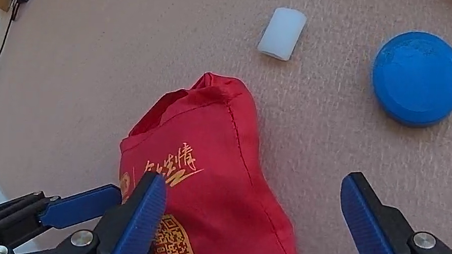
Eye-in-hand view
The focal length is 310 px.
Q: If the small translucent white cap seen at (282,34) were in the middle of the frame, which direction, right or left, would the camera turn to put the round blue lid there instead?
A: Right
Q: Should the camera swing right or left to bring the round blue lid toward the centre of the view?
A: Right
